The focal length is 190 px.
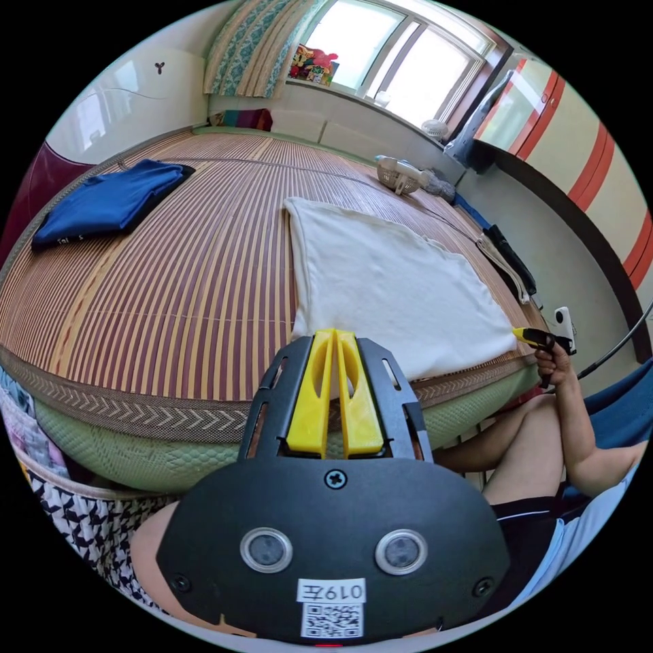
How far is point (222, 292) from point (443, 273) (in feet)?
2.553

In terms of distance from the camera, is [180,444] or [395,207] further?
[395,207]

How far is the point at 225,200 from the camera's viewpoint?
1.597ft

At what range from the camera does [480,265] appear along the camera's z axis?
1.055 metres

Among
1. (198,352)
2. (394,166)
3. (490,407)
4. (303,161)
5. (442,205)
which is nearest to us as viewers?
(198,352)

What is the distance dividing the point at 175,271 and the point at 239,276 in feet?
0.466

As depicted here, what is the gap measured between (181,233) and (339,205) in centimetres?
58.7

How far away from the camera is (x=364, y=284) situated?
45.6cm

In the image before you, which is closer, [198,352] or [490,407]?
[198,352]

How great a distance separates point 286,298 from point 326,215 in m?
0.337

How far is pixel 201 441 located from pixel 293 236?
473 mm

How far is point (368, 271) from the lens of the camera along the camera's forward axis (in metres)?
0.484

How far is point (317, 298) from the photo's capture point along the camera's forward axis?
364mm

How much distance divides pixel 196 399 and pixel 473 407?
0.694 meters

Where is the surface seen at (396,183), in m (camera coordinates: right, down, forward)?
(0.591, -1.338, 1.360)

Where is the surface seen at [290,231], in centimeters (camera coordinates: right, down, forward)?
(-11.0, -27.1, 47.0)

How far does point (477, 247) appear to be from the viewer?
137.0cm

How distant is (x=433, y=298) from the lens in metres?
0.565

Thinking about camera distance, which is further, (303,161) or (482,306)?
(303,161)

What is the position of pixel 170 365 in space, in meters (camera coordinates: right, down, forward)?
(-0.250, 0.052, 0.233)

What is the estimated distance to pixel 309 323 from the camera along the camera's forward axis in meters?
0.336

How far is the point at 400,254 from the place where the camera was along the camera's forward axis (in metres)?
0.603

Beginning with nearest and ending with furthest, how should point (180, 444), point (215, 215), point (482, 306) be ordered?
point (180, 444) < point (215, 215) < point (482, 306)
